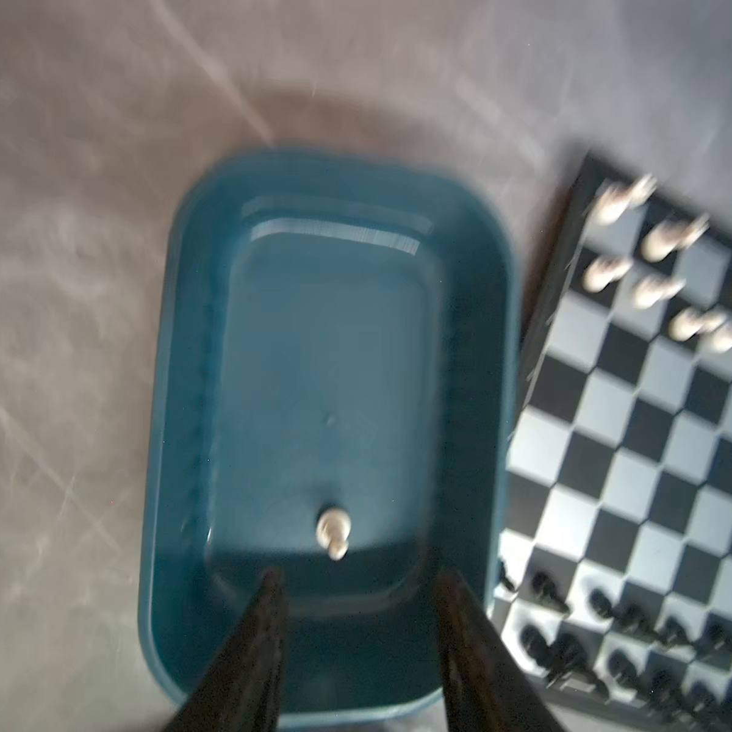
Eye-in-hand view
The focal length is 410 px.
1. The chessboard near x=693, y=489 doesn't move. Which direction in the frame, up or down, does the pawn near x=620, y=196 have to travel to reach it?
down
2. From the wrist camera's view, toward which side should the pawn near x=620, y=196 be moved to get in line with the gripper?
left
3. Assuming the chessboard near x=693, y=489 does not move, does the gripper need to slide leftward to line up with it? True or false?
false
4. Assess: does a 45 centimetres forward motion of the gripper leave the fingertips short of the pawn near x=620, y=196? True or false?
false
